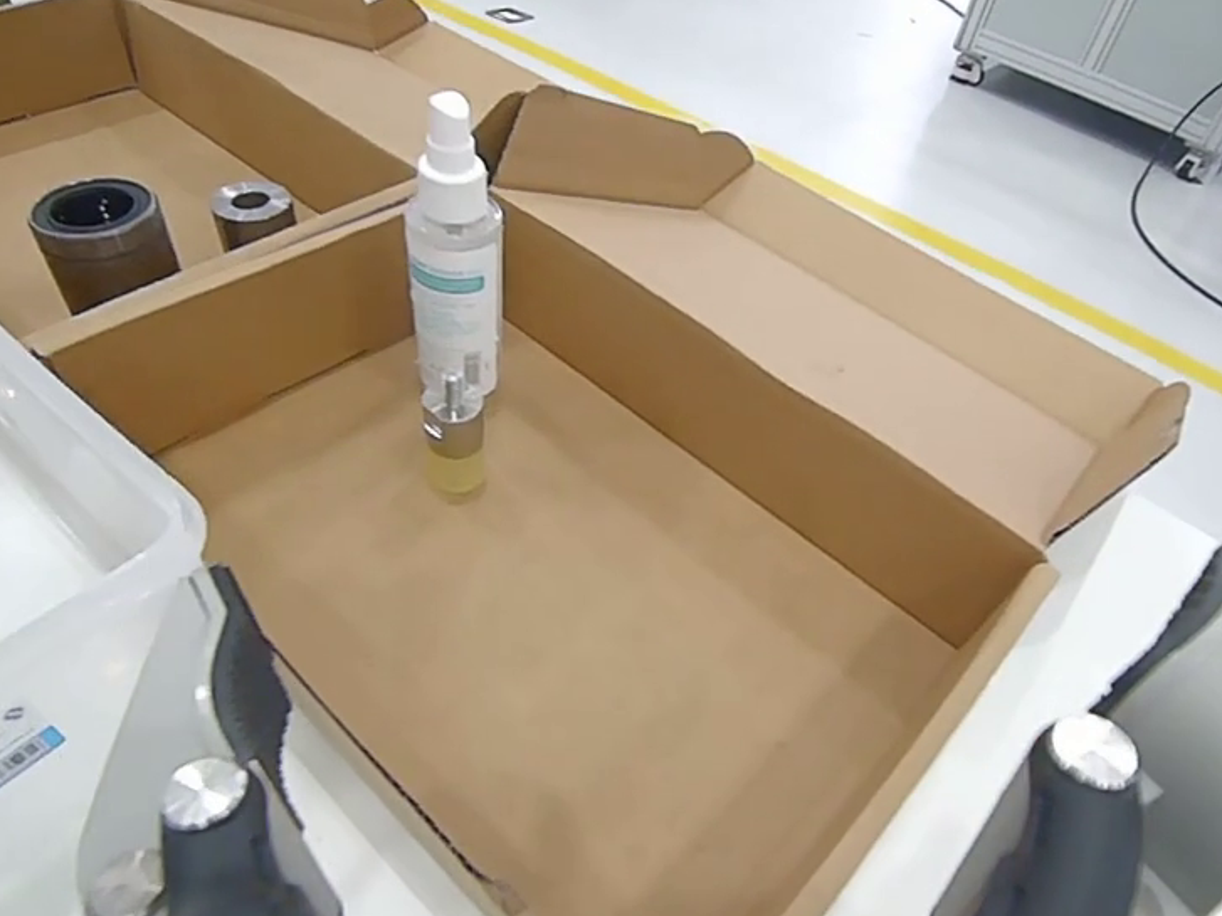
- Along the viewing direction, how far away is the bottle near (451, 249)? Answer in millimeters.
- The camera is 326 mm from the bottle near (451, 249).
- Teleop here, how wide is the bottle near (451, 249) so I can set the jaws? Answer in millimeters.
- 39 mm, roughly.
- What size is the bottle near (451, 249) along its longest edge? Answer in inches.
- My estimate is 4.3 in.
